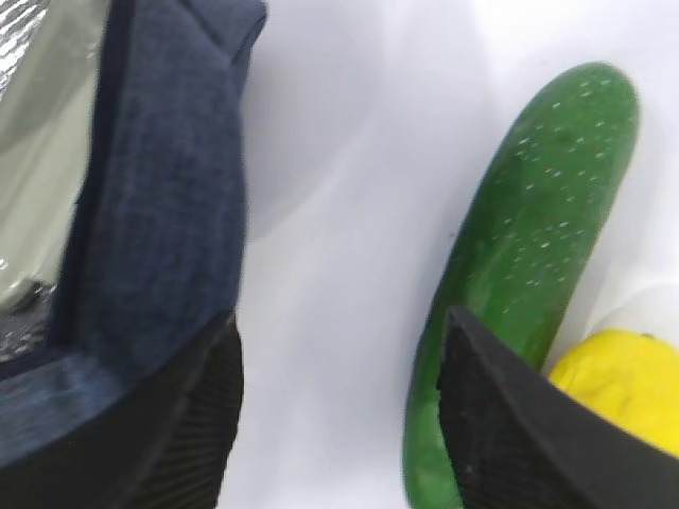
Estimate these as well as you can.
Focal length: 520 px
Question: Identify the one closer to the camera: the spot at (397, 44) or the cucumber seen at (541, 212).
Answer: cucumber seen at (541, 212)

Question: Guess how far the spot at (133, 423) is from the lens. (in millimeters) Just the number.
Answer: 74

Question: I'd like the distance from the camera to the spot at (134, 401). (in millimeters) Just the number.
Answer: 80

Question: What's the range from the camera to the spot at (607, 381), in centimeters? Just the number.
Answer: 15.4

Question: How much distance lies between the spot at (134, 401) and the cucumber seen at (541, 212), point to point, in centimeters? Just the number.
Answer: 13.4

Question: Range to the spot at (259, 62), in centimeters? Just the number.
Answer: 26.8

